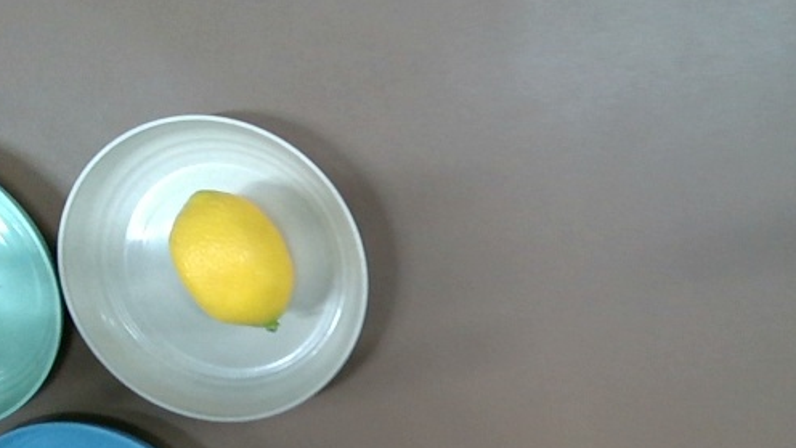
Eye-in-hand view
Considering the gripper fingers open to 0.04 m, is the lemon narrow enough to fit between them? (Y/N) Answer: N
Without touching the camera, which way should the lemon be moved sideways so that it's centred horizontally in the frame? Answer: right
